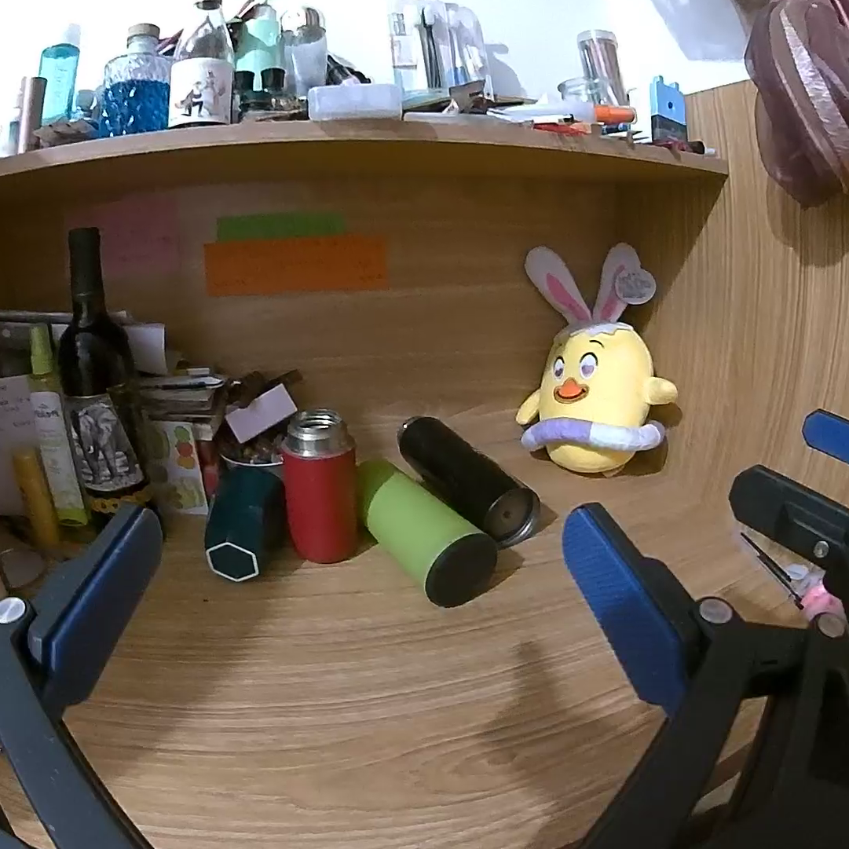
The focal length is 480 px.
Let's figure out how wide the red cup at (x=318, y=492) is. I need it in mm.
Approx. 59 mm
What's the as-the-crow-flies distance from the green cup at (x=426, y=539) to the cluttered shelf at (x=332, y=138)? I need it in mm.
Approx. 296 mm
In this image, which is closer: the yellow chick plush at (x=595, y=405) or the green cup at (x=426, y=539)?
The green cup
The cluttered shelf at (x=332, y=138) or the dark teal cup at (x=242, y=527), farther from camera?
The dark teal cup
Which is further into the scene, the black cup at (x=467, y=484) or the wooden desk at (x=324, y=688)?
The black cup
